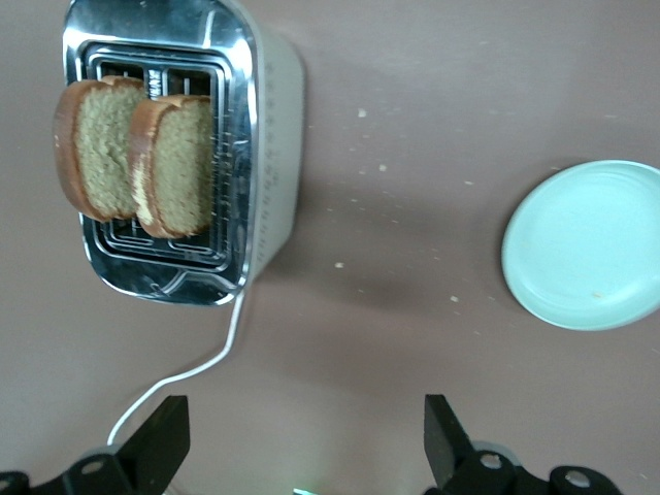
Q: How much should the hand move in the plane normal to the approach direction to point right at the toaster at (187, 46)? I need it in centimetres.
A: left by 9.2 centimetres, up by 19.5 centimetres
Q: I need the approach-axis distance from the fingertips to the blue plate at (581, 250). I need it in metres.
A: 0.298 metres
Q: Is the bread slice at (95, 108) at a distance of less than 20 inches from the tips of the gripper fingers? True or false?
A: true
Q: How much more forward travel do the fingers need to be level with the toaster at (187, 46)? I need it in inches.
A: 5.1 inches
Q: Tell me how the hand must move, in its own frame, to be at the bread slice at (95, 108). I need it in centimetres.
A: left by 15.5 centimetres, up by 15.1 centimetres, forward by 12.4 centimetres
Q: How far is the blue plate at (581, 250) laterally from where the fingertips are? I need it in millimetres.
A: right by 295 millimetres
